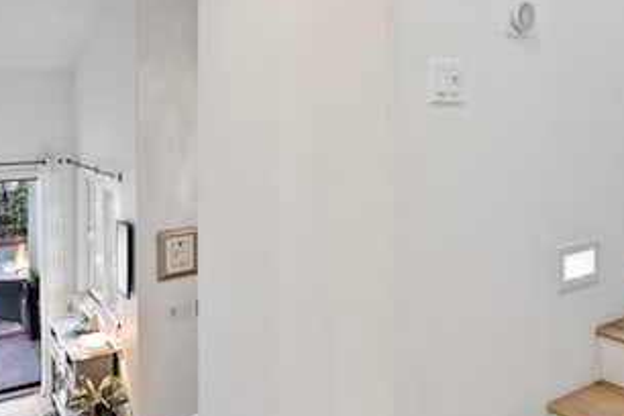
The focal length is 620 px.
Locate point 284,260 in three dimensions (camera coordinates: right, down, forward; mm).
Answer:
(-78, 160, 2078)

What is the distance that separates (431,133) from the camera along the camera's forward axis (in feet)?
5.19

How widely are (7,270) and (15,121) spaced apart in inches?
73.5

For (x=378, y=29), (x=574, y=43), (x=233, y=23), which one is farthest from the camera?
(x=233, y=23)

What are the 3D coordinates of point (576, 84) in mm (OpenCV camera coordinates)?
(845, -392, 1848)

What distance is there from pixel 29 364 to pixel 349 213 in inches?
264

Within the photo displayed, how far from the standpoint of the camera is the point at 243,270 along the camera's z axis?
2367 mm

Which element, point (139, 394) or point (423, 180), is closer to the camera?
point (423, 180)

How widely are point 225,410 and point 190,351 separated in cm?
230

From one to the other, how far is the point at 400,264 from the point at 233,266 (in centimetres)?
101

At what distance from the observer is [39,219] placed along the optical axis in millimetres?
6892

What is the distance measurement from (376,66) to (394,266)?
51 centimetres

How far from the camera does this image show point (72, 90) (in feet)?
21.8

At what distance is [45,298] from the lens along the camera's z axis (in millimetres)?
6850

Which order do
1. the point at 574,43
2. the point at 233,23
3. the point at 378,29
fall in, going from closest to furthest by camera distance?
the point at 378,29 → the point at 574,43 → the point at 233,23

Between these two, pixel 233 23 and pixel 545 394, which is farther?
pixel 233 23

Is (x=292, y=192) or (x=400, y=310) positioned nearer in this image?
(x=400, y=310)

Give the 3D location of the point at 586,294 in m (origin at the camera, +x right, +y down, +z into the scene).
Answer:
(0.90, 0.28, 1.96)

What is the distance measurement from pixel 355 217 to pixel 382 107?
325 millimetres

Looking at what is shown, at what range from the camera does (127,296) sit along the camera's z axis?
499 centimetres

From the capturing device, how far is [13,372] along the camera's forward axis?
7.34 meters

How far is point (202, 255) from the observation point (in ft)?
8.87

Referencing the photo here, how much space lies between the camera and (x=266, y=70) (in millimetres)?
2112
